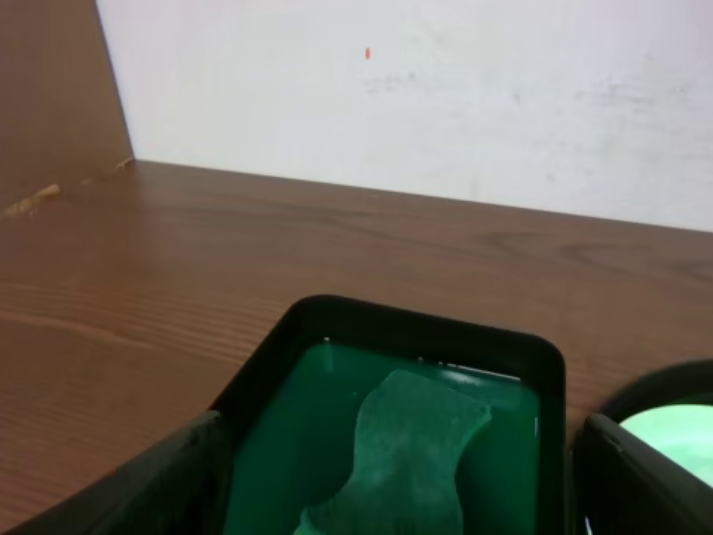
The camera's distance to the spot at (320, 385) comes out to 33.4 centimetres.
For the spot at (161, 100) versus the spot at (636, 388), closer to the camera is the spot at (636, 388).
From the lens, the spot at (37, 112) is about 57.4 centimetres away.
